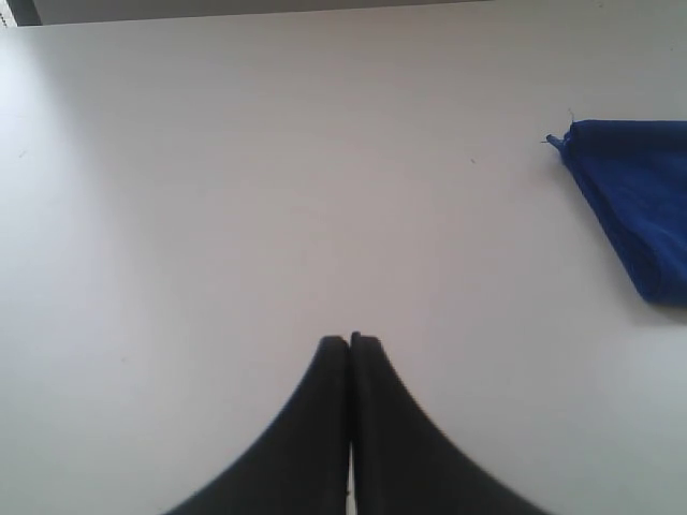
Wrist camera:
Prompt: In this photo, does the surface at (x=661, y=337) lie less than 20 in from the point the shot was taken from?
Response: yes

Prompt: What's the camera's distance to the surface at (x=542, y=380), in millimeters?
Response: about 260 mm

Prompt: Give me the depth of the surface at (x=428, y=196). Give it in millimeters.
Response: about 375 mm

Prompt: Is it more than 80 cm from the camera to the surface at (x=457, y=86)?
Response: no

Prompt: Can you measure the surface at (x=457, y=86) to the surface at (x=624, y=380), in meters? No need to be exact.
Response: about 0.32 m

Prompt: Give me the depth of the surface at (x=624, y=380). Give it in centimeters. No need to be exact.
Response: about 26 cm

